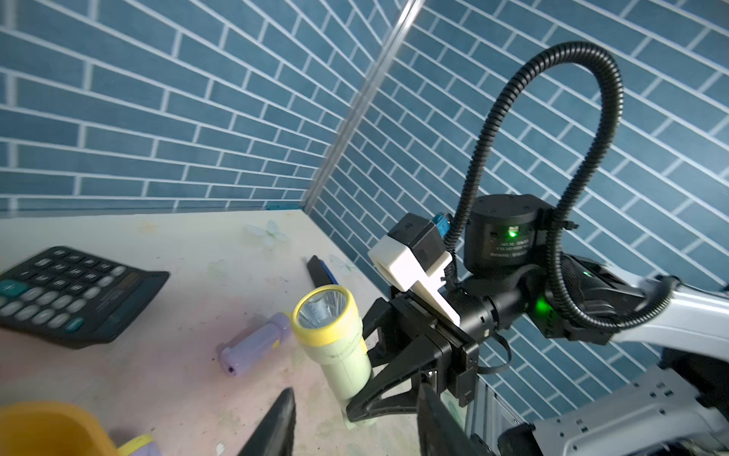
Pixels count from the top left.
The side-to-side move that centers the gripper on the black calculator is 33.1 centimetres left.
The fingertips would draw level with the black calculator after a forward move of 17.9 centimetres.
